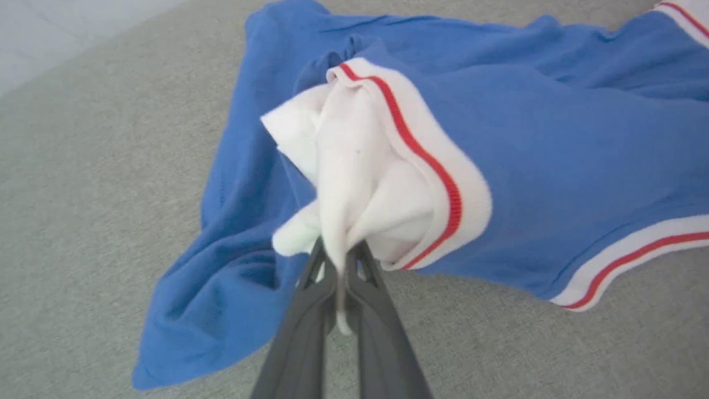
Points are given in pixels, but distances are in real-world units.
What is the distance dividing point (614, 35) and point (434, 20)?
11.7 centimetres

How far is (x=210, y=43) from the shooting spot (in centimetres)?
25.0

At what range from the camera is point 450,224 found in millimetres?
108

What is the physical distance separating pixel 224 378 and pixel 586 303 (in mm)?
192

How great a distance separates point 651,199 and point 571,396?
10.9 centimetres

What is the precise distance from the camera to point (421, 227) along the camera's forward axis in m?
0.109

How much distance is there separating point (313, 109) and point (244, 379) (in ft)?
0.472

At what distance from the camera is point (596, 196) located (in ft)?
0.466

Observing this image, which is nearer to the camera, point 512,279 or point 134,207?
point 512,279

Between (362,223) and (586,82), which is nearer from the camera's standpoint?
(362,223)

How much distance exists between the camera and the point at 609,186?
143 mm

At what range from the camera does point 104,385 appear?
0.167 meters

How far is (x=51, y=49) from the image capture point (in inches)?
14.70

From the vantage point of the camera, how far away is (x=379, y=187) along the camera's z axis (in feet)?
0.351

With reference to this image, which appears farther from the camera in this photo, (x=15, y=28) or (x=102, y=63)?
(x=15, y=28)

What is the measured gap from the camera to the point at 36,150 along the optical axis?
0.231 meters

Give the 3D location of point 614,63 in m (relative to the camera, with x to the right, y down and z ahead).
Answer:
(0.159, -0.083, 0.184)

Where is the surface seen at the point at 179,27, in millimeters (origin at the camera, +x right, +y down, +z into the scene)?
(-156, -152, 267)

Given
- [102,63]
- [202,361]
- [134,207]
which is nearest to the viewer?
[202,361]

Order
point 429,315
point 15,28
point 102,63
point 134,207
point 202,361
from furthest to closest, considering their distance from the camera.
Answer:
point 15,28
point 102,63
point 134,207
point 429,315
point 202,361

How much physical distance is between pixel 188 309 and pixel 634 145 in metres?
0.226

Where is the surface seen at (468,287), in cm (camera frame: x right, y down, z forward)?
(6.2, 4.9, 17.1)

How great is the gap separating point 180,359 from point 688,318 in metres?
0.265
